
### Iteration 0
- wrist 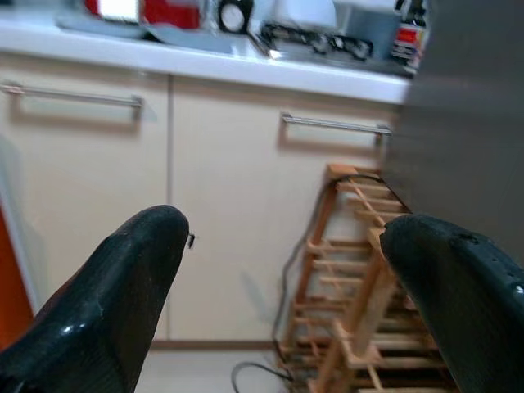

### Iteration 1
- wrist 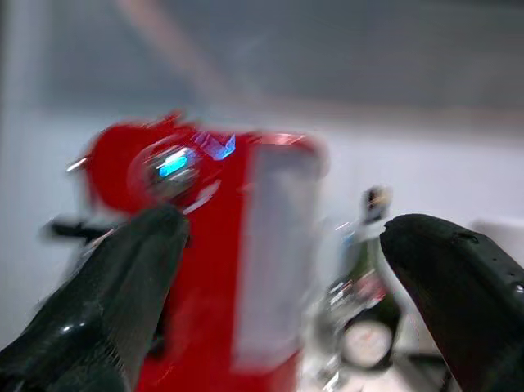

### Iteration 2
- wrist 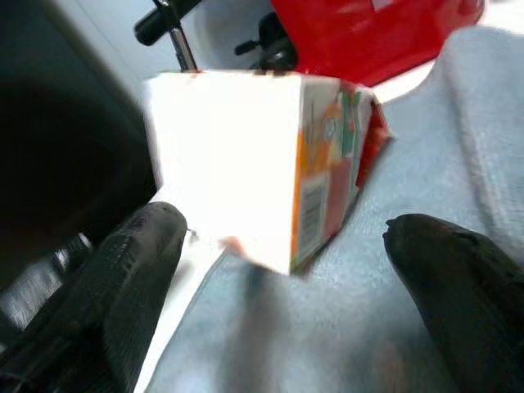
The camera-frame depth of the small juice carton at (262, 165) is 10.9 centimeters.
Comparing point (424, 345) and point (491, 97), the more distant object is point (491, 97).
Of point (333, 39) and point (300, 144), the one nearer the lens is point (300, 144).
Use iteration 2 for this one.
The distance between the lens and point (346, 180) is 13.9 centimeters.
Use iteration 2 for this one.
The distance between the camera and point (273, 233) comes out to 11.6 centimeters.
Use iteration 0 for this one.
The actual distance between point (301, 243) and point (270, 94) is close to 34.5 centimeters.
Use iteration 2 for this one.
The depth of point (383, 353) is 9.6 centimeters.
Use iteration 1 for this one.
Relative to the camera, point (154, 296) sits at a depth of 7.8 centimeters.
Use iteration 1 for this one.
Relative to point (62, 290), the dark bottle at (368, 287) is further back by 38.0 centimeters.
